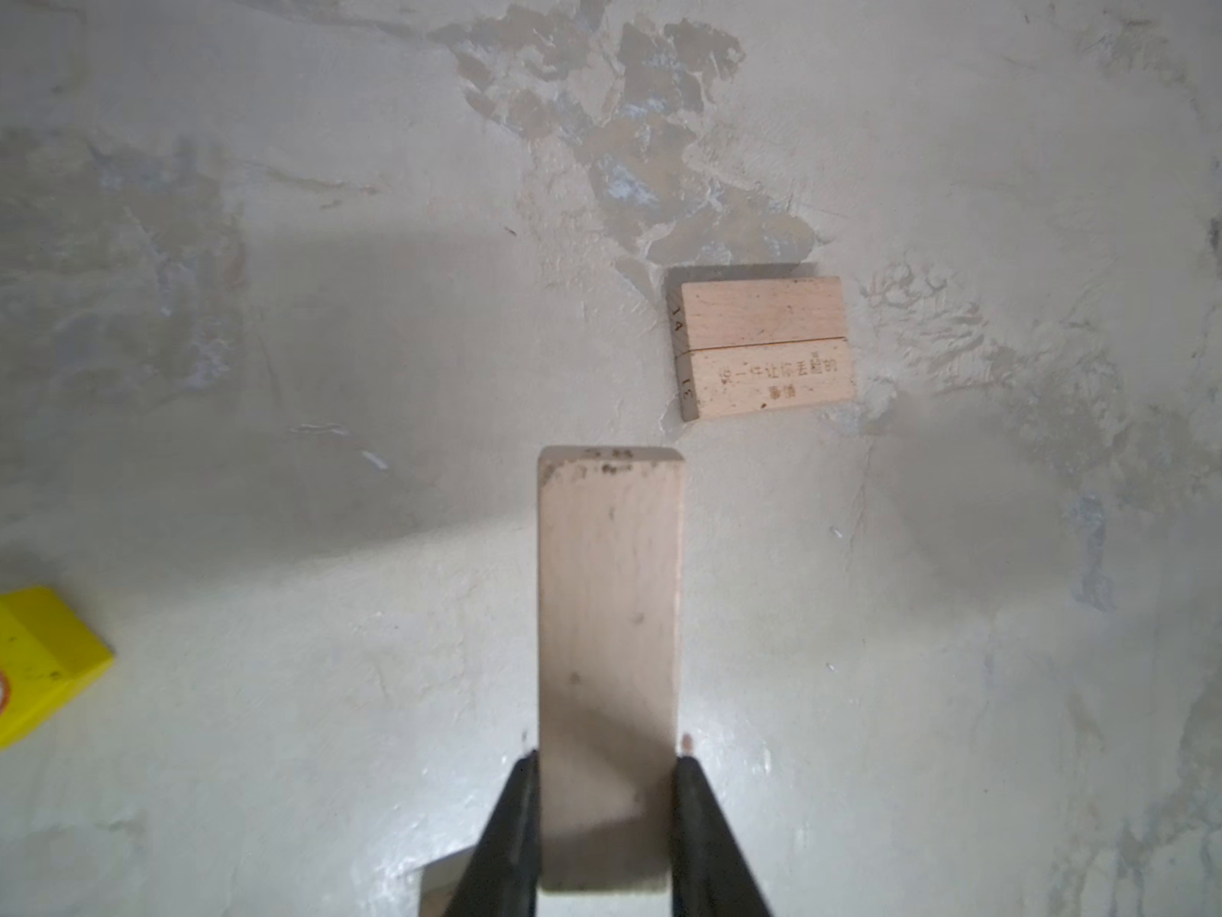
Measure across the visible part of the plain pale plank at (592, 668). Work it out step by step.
Physical span ≈ 2.3 cm
Endpoints: (539, 668), (677, 670)
Span in pixels = √((677 − 539)² + (670 − 668)²) = 138 px
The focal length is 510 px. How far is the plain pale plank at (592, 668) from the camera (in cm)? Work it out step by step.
Distance = focal length × physical span / span in pixels = 510 × 2.3 / 138 = 8.5 cm
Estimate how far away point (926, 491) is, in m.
0.24
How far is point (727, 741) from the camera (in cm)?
20.3
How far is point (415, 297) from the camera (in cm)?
18.3
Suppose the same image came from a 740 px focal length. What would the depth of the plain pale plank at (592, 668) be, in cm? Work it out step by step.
Distance = focal length × physical span / span in pixels = 740 × 2.3 / 138 = 12.3 cm
